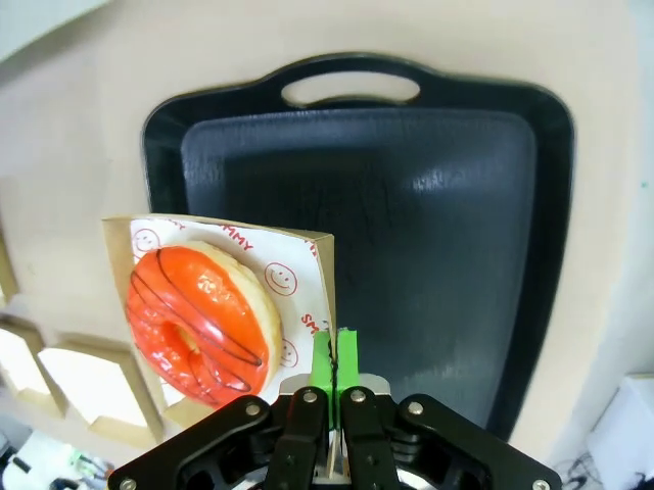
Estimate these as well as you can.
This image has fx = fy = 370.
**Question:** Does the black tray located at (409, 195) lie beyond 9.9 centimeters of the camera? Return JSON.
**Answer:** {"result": true}

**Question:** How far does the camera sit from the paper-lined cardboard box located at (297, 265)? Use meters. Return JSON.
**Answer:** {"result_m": 0.16}

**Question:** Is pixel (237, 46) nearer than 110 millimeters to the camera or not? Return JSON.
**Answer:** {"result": false}

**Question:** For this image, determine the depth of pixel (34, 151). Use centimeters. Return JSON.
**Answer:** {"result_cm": 27}

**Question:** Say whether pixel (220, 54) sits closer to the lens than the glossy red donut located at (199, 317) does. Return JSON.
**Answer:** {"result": false}

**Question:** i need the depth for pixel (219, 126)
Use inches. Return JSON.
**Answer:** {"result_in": 9}

